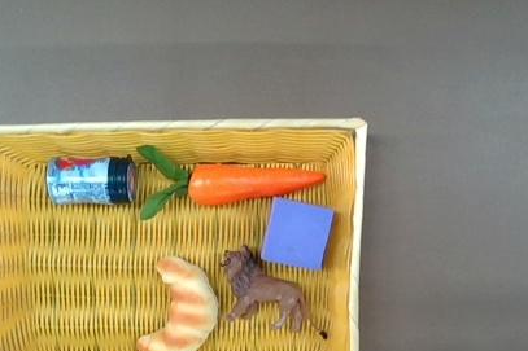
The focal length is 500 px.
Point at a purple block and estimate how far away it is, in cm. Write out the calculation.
Pixel: (297, 233)
Edges: (291, 264), (303, 203)
Span in the image = sqrt((303 - 291)^2 + (264 - 203)^2) = 62 px
True span ≈ 6.1 cm
Depth = focal length * true span / span in the image = 500 * 6.1 / 62 = 49.2 cm
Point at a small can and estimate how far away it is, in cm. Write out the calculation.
Pixel: (75, 180)
Edges: (47, 180), (135, 180)
Span in the image = 135 - 47 = 88 px
True span ≈ 8.3 cm
Depth = focal length * true span / span in the image = 500 * 8.3 / 88 = 47.2 cm
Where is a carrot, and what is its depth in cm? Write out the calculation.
Pixel: (213, 184)
Edges: (173, 180), (324, 175)
Span in the image = sqrt((324 - 173)^2 + (180 - 175)^2) = 151 px
True span ≈ 15.9 cm
Depth = focal length * true span / span in the image = 500 * 15.9 / 151 = 52.6 cm
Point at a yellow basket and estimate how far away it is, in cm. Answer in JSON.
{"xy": [66, 285], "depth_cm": 55.2}
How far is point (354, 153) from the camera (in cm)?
49.1
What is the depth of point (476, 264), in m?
0.562
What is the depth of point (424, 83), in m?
0.537
